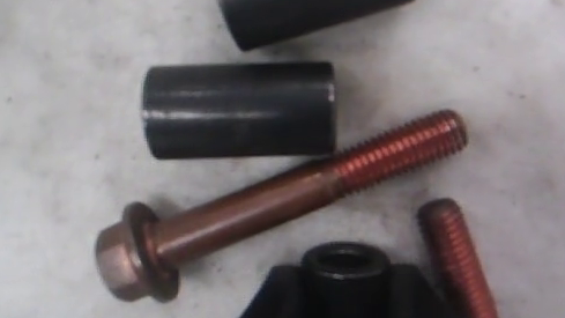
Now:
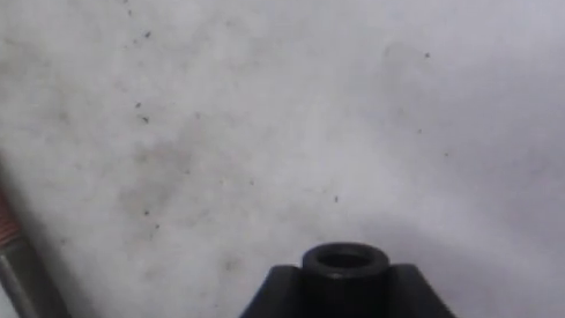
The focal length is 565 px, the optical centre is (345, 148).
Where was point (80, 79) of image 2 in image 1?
out of view
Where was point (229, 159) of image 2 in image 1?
out of view
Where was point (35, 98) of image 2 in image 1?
[524, 161]
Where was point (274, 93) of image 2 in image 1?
out of view
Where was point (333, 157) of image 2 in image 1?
out of view
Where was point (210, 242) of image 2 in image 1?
out of view
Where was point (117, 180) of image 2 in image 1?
out of view
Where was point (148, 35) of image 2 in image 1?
out of view
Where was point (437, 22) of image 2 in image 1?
out of view
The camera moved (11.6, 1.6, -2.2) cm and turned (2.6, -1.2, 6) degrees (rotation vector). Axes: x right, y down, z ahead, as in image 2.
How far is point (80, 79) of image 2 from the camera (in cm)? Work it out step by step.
In image 1: out of view, so can't triangulate
Depth by eye ≈ 14.0 cm
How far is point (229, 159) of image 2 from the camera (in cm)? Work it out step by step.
In image 1: out of view, so can't triangulate
Depth by eye ≈ 14.4 cm
